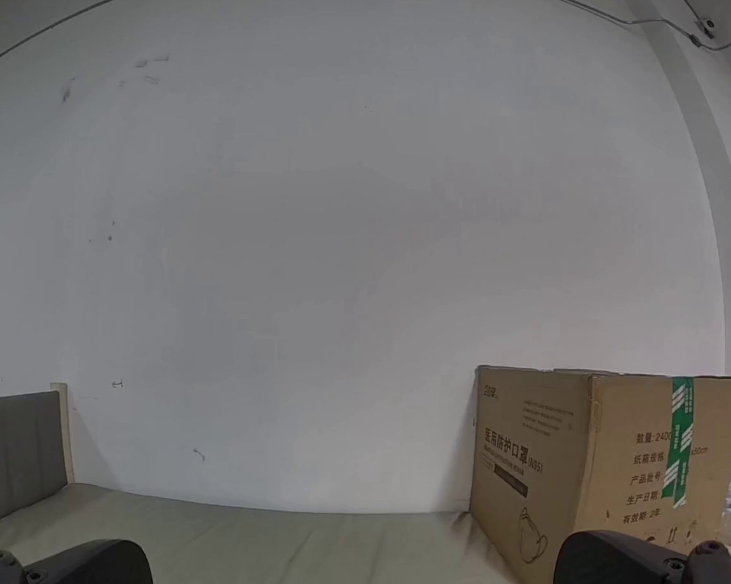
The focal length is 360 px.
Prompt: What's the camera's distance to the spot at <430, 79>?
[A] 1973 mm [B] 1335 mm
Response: B

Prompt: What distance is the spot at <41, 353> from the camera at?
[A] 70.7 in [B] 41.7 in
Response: B

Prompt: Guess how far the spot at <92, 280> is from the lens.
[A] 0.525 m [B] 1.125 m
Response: B

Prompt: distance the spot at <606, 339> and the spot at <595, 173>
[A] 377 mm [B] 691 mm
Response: B

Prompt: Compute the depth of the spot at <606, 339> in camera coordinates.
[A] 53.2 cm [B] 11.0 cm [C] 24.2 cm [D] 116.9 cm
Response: D

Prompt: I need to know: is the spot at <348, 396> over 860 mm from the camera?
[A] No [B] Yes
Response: B

